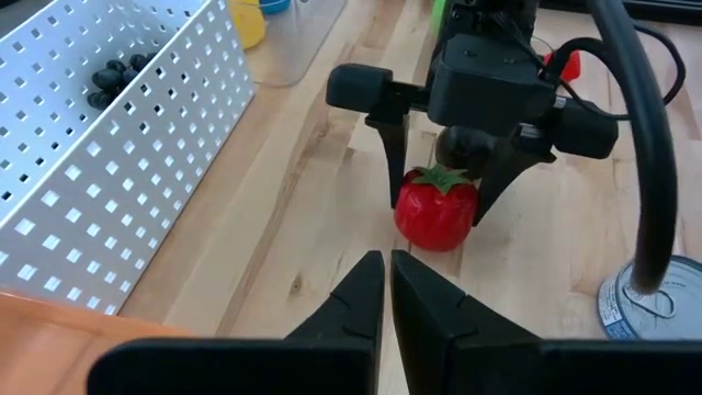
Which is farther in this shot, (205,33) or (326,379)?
(205,33)

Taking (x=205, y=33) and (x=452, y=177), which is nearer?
(x=452, y=177)

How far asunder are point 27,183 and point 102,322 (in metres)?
0.17

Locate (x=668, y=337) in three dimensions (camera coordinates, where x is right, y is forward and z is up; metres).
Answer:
(0.212, 0.237, -0.092)

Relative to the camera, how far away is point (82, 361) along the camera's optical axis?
262 millimetres

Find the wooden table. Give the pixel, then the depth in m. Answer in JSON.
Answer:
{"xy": [286, 219], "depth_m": 0.326}

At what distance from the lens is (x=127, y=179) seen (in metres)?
0.26

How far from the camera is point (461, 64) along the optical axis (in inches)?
6.72

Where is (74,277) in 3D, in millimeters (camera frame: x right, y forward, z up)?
(-187, 235, -51)

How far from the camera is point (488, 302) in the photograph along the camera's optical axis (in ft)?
0.92

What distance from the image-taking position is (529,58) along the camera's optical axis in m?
0.18

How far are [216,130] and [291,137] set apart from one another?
75 millimetres

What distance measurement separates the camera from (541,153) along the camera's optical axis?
0.23 meters

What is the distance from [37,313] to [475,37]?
1.141 ft

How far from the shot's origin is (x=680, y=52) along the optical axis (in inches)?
17.34

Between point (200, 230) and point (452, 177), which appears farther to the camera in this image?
point (200, 230)

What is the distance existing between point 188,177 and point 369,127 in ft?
0.62

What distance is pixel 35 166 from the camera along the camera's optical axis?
325mm
